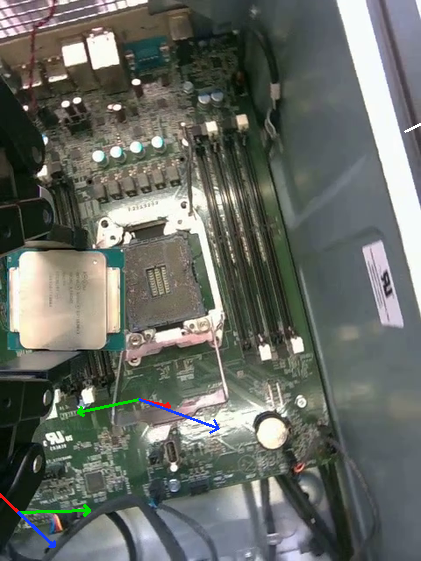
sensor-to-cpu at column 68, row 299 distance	144 mm
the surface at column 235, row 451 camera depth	231 mm
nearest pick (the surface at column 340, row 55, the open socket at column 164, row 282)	the surface at column 340, row 55
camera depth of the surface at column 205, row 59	245 mm
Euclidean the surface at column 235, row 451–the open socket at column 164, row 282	123 mm
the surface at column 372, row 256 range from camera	127 mm
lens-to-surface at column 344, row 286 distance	161 mm
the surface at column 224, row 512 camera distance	242 mm
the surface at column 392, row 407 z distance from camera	139 mm
